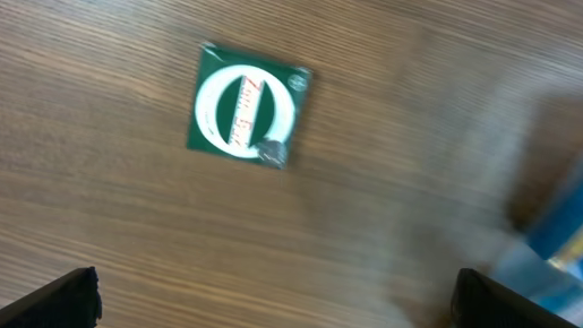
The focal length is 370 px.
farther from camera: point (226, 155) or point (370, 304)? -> point (370, 304)
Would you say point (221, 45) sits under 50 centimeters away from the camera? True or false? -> True.
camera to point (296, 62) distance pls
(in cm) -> 23.1
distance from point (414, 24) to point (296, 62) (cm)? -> 7.7
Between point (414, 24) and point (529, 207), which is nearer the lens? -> point (414, 24)
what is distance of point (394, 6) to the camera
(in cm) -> 22.2
